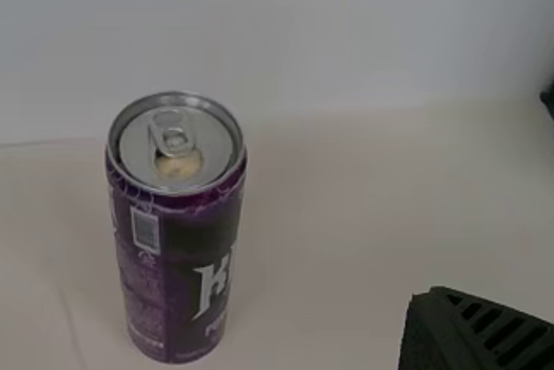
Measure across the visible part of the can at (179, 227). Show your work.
Actual span ≈ 5.1 cm
Endpoints: (115, 227), (236, 227)
Apparent span = 236 − 115 = 121 px
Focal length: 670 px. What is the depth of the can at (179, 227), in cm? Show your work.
Distance = focal length × actual span / apparent span = 670 × 5.1 / 121 = 28.2 cm
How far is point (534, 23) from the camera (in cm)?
44.3
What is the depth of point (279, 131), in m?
0.469
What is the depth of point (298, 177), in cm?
44.8
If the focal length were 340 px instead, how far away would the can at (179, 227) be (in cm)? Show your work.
Distance = focal length × actual span / apparent span = 340 × 5.1 / 121 = 14.3 cm
